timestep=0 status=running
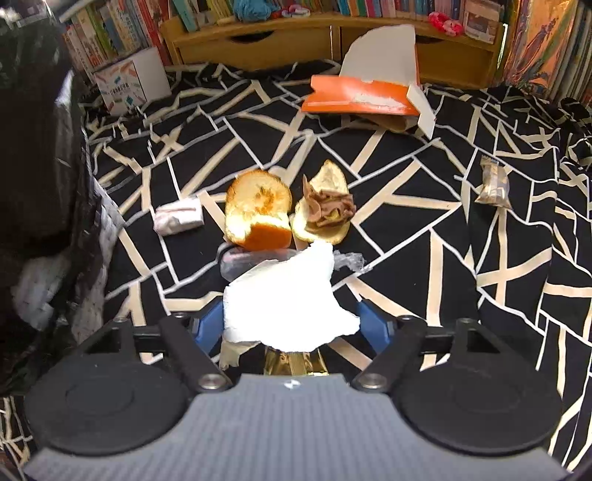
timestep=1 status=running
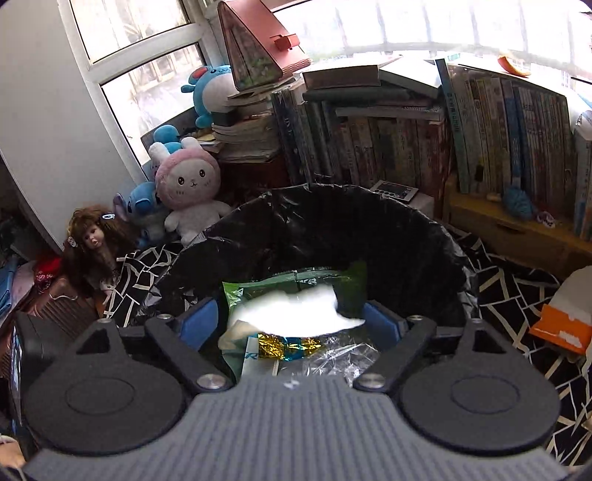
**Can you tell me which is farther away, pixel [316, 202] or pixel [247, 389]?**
Pixel [316, 202]

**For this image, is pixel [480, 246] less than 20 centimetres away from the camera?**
No

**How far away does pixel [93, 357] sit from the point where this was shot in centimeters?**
5.5 centimetres

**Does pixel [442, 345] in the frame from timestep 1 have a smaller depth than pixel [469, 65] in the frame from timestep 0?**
Yes

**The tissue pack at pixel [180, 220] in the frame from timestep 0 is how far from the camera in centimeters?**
21.3 centimetres

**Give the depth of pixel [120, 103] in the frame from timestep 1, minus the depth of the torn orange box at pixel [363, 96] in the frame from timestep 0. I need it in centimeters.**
38.3 centimetres

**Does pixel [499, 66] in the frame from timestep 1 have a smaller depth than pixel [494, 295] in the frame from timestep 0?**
No

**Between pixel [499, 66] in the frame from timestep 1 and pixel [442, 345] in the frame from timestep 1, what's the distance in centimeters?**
47.5 centimetres

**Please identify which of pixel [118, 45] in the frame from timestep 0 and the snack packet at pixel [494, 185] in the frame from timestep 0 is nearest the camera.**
The snack packet at pixel [494, 185] in the frame from timestep 0

